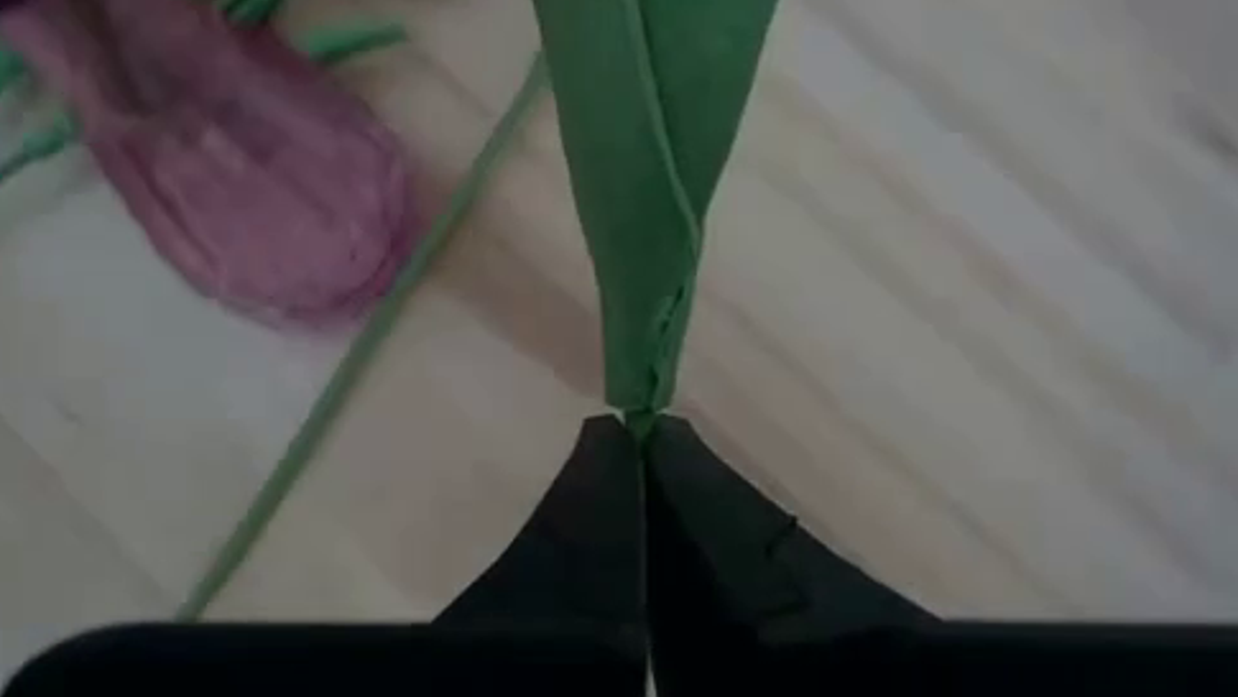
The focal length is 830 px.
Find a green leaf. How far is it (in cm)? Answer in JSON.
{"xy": [641, 231], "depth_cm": 10.0}
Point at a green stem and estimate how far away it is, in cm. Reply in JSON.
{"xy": [238, 545], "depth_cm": 23.0}
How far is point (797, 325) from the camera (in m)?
0.236
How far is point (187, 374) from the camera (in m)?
0.239
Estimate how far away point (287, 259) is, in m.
0.228
